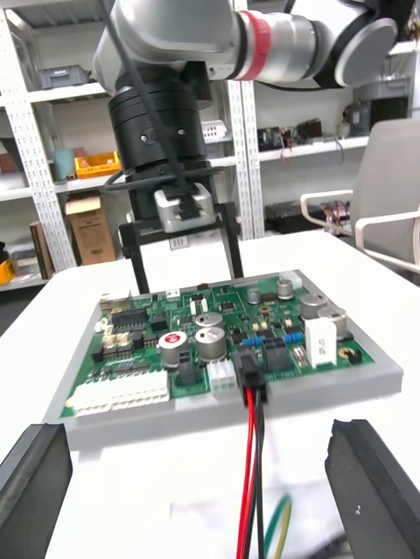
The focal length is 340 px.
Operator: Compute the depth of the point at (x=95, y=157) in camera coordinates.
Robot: 260.1 centimeters
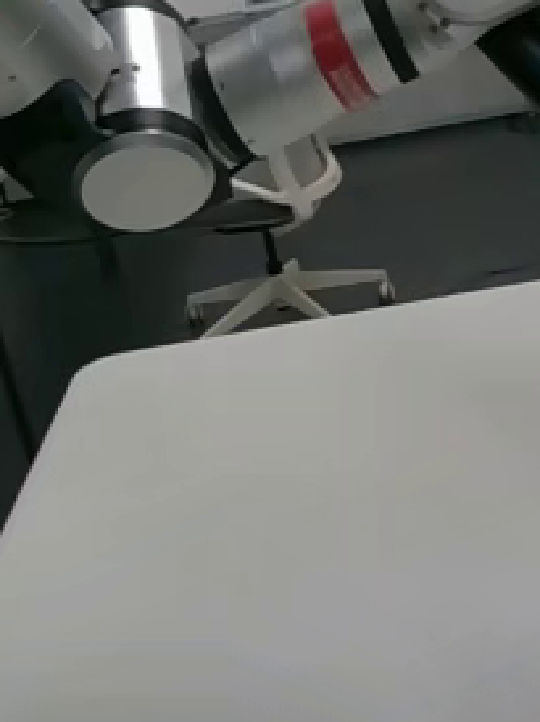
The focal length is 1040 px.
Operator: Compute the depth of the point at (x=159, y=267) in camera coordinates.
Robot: 399.1 centimeters
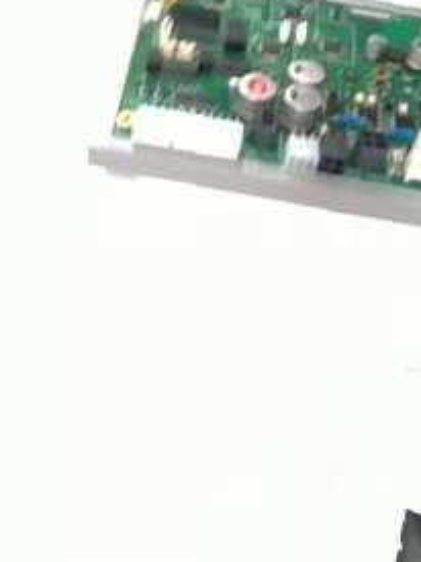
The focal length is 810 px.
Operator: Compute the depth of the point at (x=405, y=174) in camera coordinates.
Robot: 39.1 centimeters
